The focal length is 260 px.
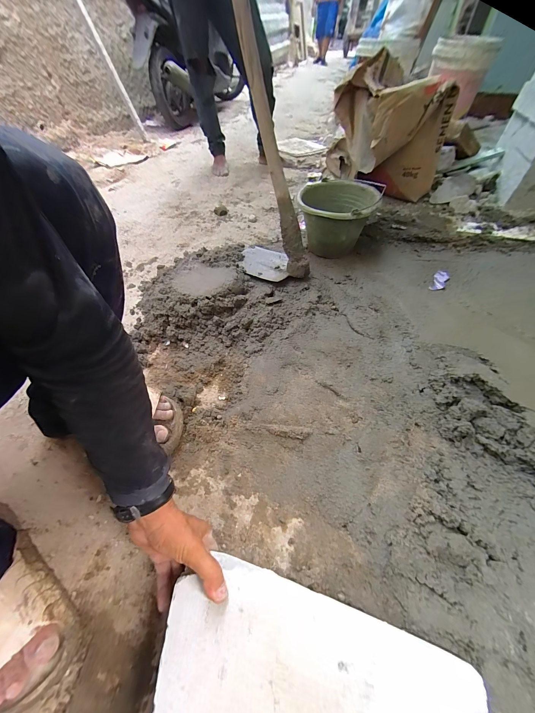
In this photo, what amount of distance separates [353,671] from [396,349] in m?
0.547

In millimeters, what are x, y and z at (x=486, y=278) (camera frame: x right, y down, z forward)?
(655, -234, 782)

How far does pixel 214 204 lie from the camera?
1.178 m

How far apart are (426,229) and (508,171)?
0.566 m

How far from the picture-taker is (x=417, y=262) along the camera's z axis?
868 mm

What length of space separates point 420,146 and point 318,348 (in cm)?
83.0

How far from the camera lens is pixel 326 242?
853mm

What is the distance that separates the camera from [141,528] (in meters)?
0.332

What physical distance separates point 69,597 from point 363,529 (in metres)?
0.452

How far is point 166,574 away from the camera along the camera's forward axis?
365mm

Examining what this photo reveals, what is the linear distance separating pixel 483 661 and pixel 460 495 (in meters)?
0.192

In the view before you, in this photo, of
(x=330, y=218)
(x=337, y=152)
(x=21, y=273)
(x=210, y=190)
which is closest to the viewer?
(x=21, y=273)

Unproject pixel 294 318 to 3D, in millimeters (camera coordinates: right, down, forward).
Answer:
(74, -104, 714)

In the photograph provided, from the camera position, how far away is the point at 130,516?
1.055 ft

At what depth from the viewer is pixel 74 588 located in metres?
0.395

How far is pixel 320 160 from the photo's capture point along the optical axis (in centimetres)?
160.5

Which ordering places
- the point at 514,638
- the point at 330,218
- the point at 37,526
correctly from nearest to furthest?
the point at 514,638 < the point at 37,526 < the point at 330,218

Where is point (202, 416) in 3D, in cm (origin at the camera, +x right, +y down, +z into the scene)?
(-13.8, 12.8, 55.7)

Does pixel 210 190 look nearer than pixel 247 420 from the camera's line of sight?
No

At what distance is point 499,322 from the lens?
26.39 inches

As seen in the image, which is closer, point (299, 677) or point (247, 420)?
point (299, 677)

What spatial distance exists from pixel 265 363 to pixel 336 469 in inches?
10.99

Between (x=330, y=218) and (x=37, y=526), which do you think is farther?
(x=330, y=218)
